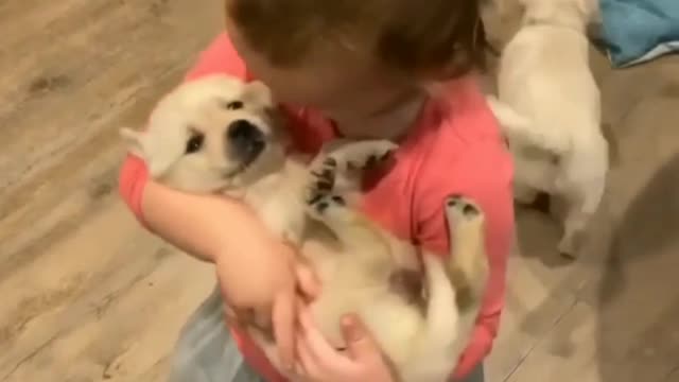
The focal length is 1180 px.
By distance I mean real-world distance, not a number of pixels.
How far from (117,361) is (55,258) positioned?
0.21 meters

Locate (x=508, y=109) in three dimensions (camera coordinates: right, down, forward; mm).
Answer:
(228, -109, 1585)

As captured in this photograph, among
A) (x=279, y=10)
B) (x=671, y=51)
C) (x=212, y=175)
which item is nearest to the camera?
(x=279, y=10)

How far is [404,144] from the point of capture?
0.87 m

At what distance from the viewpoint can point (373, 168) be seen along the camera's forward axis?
2.86ft

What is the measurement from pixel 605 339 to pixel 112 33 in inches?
38.4

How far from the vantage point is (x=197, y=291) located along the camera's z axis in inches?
64.2

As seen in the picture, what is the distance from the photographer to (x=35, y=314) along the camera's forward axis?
1614 mm

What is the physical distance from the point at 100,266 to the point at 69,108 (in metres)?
0.33

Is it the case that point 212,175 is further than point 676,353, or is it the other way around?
point 676,353

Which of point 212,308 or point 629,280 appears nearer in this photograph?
point 212,308

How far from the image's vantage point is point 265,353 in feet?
3.01

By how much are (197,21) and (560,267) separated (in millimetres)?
770

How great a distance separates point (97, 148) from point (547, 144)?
70cm

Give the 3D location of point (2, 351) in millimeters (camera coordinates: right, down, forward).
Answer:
(-451, 215, 1574)

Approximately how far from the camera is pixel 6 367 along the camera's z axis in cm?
156

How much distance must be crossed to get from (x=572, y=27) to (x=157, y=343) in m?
0.73

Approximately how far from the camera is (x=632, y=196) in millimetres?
1756

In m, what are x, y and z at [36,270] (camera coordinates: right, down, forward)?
(-0.43, 0.11, 1.67)

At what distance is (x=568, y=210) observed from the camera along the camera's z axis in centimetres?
164

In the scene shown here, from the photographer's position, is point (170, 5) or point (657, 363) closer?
point (657, 363)

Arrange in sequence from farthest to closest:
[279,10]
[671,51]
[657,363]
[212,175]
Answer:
[671,51] > [657,363] > [212,175] > [279,10]

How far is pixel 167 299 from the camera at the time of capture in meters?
1.63
